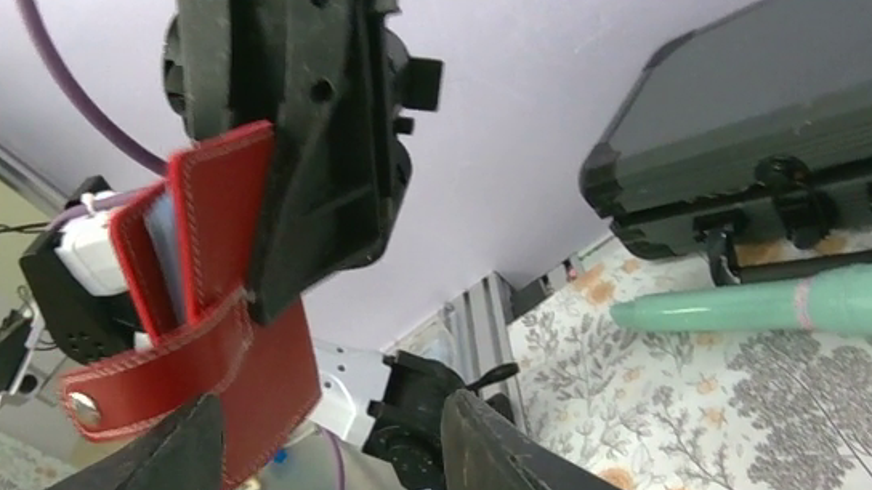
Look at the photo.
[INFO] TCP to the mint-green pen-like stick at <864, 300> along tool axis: 0.189m
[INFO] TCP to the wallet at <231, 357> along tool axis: 0.035m
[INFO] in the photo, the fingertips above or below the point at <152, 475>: Above
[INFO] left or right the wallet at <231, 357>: Left
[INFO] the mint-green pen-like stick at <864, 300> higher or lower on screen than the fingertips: Higher
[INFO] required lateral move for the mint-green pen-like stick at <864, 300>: Right
